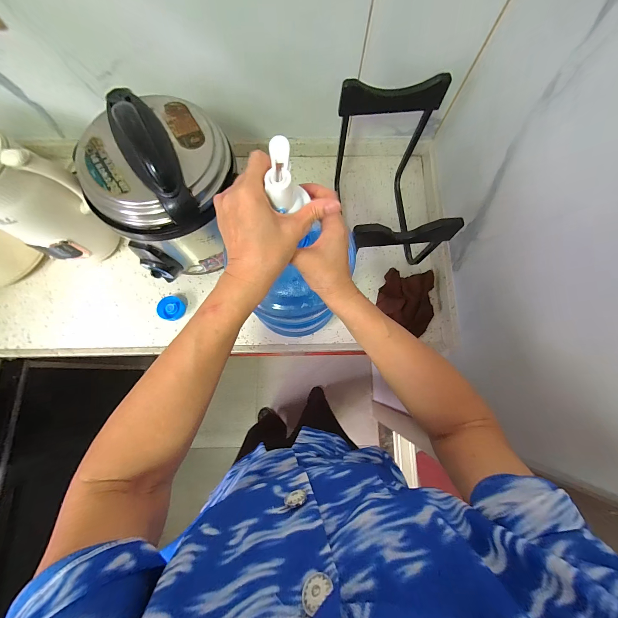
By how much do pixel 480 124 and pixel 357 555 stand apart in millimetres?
707

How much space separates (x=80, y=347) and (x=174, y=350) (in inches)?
21.73

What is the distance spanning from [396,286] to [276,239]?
1.505 ft

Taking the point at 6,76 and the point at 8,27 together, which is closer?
the point at 8,27

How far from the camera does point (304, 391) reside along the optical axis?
4.465 feet

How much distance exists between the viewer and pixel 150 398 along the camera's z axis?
0.240 metres

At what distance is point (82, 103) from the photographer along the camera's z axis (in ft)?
1.945

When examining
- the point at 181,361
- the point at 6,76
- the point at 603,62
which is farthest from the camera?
the point at 6,76

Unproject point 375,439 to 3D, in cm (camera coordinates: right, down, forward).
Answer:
(32.0, 62.6, 130.5)

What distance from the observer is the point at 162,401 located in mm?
239

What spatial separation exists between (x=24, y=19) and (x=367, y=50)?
61.1 centimetres

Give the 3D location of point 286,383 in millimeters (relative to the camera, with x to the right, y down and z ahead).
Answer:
(-114, 371, 1353)

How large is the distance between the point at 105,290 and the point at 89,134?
35.3 centimetres

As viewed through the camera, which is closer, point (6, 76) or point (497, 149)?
point (497, 149)

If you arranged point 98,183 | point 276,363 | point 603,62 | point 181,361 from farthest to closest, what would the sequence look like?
point 276,363 > point 98,183 > point 603,62 > point 181,361

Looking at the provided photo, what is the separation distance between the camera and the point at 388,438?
4.215 ft

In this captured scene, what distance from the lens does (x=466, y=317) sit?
0.567 metres

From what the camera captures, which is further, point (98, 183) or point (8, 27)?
point (8, 27)

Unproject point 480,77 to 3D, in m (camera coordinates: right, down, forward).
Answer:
(0.334, -0.450, 0.527)

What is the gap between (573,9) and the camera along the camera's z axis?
35.0cm

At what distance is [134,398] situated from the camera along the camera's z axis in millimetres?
244

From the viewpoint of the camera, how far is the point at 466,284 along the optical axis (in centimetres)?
57.5

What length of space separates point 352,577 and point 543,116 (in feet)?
1.922
